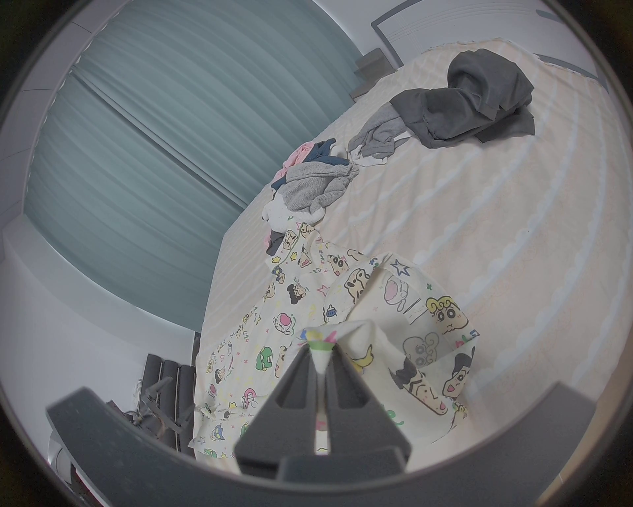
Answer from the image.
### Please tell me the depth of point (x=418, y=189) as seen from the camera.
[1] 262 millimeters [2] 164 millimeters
[1]

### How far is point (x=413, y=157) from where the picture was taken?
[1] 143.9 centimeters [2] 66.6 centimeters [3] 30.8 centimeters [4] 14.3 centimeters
[3]

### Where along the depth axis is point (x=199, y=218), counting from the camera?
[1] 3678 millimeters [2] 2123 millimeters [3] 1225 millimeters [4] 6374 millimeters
[3]

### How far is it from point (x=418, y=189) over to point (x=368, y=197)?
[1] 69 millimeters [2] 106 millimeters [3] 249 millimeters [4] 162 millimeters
[2]

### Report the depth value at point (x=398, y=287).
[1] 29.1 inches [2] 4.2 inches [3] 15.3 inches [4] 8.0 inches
[4]

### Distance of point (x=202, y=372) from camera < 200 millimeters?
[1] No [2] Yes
[1]

